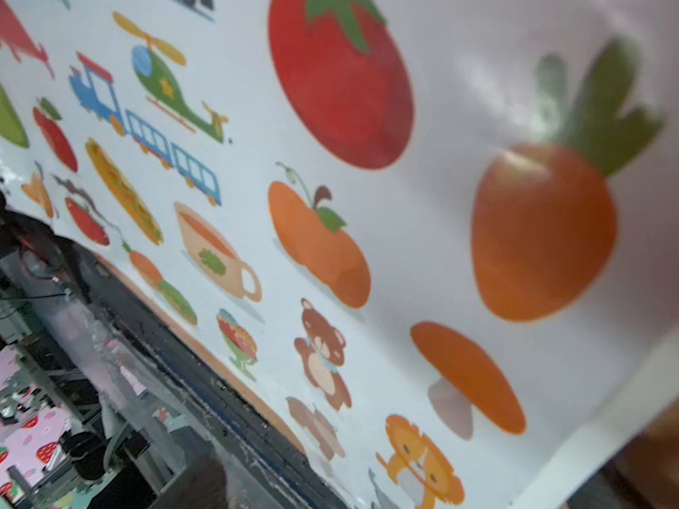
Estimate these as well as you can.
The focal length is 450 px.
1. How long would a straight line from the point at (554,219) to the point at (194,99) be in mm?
85
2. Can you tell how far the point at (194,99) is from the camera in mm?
110
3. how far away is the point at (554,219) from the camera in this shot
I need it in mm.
65
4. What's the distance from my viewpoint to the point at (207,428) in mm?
358
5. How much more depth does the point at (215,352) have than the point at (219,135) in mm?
121
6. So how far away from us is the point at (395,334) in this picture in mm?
113
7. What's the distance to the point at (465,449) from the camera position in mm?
122
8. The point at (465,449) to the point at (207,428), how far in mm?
278
